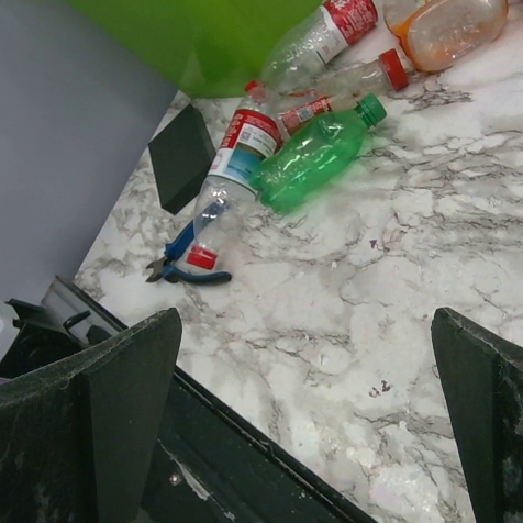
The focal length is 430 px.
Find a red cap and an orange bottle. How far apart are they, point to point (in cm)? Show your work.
Red cap: pixel (391, 64), depth ≈ 44.5 cm
Orange bottle: pixel (438, 29), depth ≈ 41.4 cm
Difference in the image plane ≈ 4.6 cm
Depth difference = 44.5 − 41.4 = 3.1 cm
Total distance = √(difference in the image plane² + depth difference²) = √(4.6² + 3.1²) = 5.5 cm
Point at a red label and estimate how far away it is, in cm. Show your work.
Location: (293, 119)
Opposite edges: (284, 126), (328, 101)
Span in the image = √((328 − 284)² + (126 − 101)²) = 51 px
True span ≈ 5.5 cm
Depth = focal length × true span / span in the image = 430 × 5.5 / 51 = 46.4 cm
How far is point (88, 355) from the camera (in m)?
0.103
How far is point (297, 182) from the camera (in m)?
0.457
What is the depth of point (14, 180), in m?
0.659
